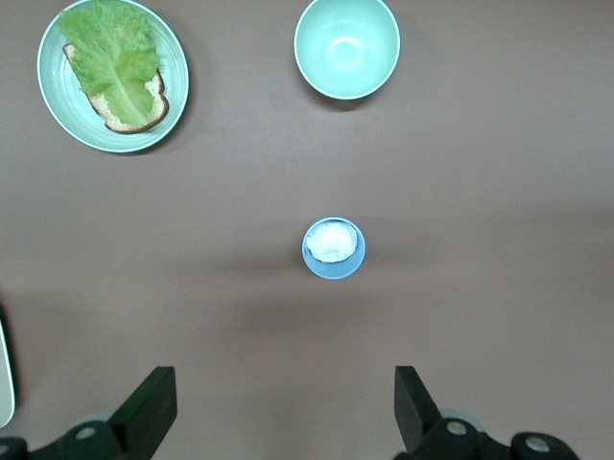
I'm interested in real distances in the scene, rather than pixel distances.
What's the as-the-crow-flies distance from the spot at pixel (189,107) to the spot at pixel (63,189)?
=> 22 centimetres
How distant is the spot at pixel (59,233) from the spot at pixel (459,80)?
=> 63 centimetres
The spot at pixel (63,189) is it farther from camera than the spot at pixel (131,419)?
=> yes
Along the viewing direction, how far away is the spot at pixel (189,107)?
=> 53 centimetres
